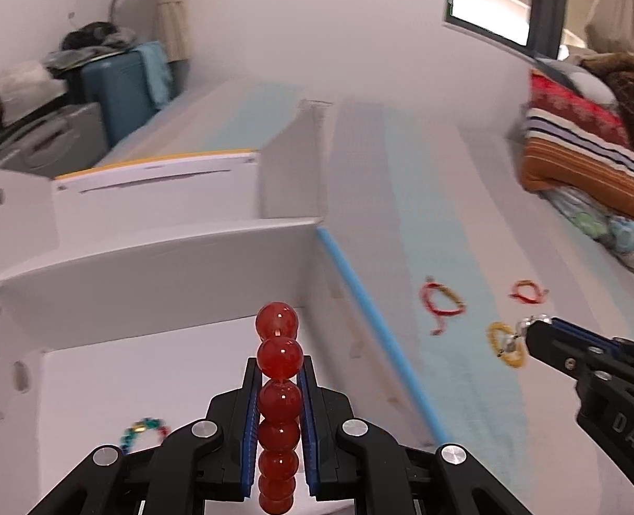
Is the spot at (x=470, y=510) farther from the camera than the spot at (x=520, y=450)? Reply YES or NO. NO
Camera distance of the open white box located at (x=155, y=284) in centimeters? 27.5 centimetres
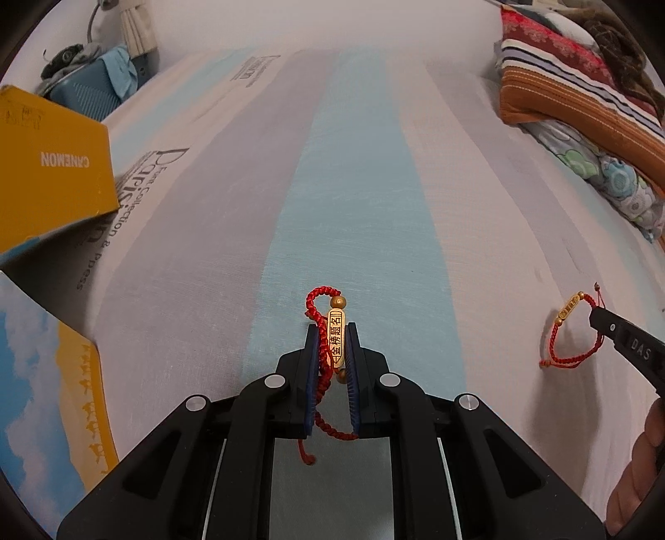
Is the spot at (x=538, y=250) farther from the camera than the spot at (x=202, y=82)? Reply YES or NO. NO
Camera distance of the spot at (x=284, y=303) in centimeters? 17.6 centimetres
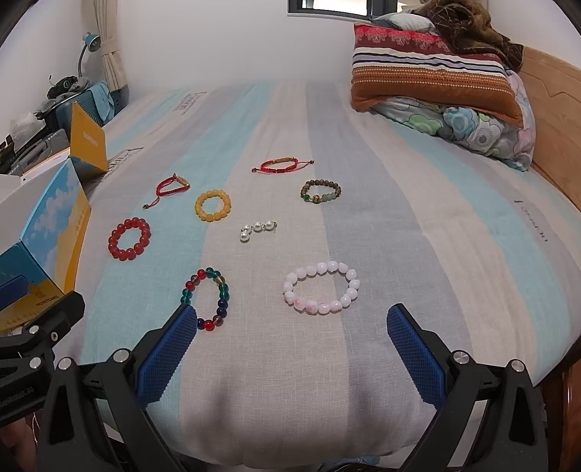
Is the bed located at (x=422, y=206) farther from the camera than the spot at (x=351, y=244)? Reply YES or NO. YES
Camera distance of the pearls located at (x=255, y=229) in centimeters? 28.8 centimetres
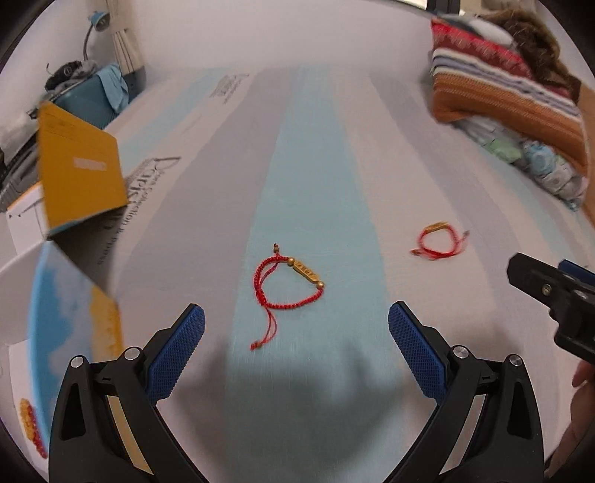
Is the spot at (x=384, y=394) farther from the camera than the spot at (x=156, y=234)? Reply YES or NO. NO
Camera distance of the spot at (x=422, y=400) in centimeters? 14.1 centimetres
